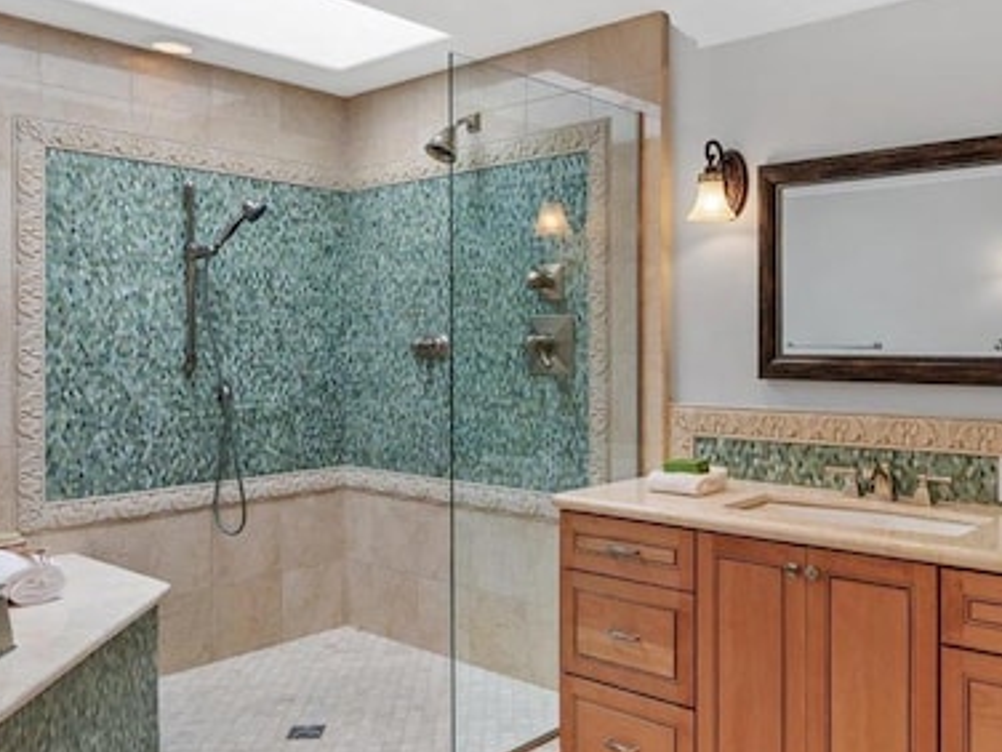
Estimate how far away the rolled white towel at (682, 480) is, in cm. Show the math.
Edge pixels: (645, 483), (728, 481)
Actual size ≈ 24.2 cm
Size in pixels = √((728 - 645)² + (483 - 481)²) = 83 px
Focal length ≈ 1000 px
Distance from the camera = focal length × actual size / size in pixels = 1000 × 24.2 / 83 = 291.6 cm
